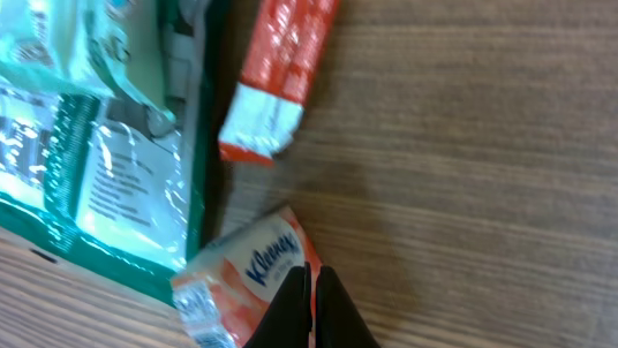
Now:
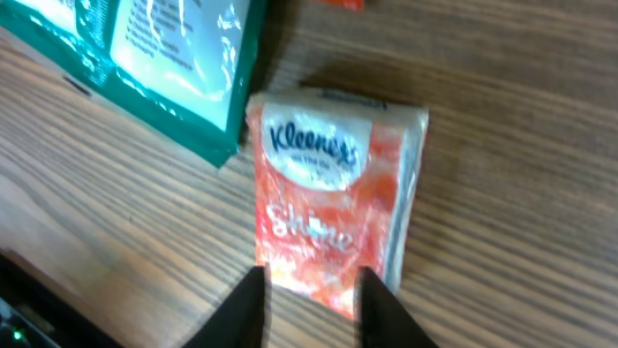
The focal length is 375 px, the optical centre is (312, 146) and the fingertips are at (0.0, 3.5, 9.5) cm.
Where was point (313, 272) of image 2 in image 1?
out of view
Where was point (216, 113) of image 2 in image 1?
[174, 261]
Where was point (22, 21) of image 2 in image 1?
out of view
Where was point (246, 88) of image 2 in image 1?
[199, 234]
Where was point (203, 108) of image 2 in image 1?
[162, 258]
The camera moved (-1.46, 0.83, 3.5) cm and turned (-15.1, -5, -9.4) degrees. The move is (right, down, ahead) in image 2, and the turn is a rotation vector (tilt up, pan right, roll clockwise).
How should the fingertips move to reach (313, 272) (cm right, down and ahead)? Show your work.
Same point in image 1: out of view, so can't triangulate
Depth by eye ≈ 13.3 cm
Right of the camera = (x - centre x) × depth / focal length = (313 - 312) × 13.3 / 375 = 0.0 cm
Down from the camera = (y - centre y) × depth / focal length = (272 - 146) × 13.3 / 375 = 4.5 cm
From the fingertips = (right, down, depth) - fingertips = (0.0, 4.5, 13.3) - (0.0, 3.5, 9.5) = (0.0, 1.0, 3.8) cm
Between the fingers? no
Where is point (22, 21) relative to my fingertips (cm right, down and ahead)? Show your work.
Same point in image 1: out of view, so can't triangulate
Depth by eye ≈ 17.0 cm
Right of the camera ≈ -13.3 cm
Down from the camera ≈ -5.8 cm
From the fingertips = (right, down, depth) - fingertips = (-13.3, -5.8, 17.0) - (0.0, 3.5, 9.5) = (-13.3, -9.3, 7.5) cm
Between the fingers? no
